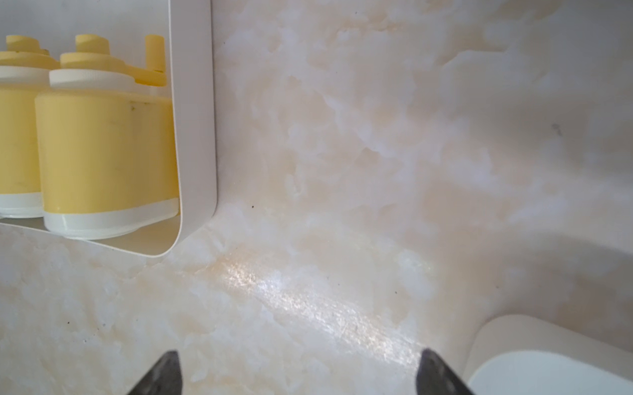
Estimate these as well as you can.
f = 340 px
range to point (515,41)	15.1 centimetres
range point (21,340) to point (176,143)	31.0 centimetres
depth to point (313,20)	17.9 centimetres
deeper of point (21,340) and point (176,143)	Point (21,340)
